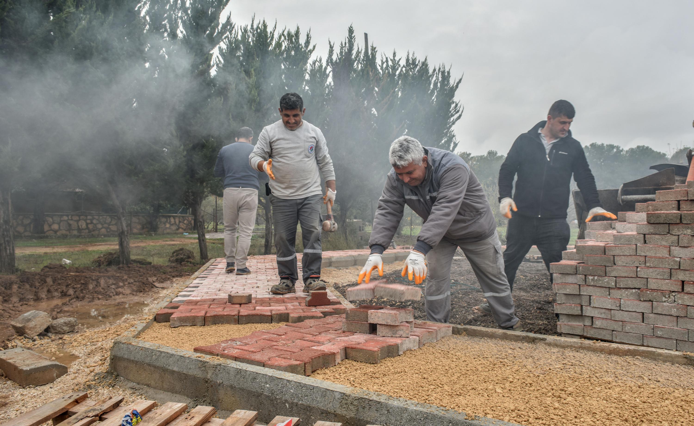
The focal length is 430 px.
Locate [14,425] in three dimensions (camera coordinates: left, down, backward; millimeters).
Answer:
(1372, 876, -1760)

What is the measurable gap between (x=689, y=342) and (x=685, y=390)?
93cm

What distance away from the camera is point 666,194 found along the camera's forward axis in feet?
9.57

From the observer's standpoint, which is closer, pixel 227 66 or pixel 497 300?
pixel 497 300

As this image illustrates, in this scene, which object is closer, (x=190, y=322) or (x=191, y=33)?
(x=190, y=322)

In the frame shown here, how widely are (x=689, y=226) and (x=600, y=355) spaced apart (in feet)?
3.41

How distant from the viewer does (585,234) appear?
4422mm

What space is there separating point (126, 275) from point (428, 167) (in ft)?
18.4

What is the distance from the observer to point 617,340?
117 inches

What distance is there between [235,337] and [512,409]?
1.73 meters

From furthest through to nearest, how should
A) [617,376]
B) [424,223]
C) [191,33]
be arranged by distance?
[191,33] → [424,223] → [617,376]

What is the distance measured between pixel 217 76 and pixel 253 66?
900 mm

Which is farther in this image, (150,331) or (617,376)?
(150,331)

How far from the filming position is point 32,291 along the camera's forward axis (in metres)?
5.34

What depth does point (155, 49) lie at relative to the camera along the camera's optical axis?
26.2 ft

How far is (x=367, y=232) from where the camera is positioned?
13.3 meters

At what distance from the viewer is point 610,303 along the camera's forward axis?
300cm

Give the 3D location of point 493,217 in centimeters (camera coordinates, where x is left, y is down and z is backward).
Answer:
(-125, 4, -363)

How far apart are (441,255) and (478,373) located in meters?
1.32

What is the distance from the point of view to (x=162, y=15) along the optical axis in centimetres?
839

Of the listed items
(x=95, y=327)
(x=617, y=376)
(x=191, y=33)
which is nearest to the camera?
(x=617, y=376)

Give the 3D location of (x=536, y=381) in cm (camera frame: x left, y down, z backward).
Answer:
(-93, 83, -210)

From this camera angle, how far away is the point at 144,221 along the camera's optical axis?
17500mm
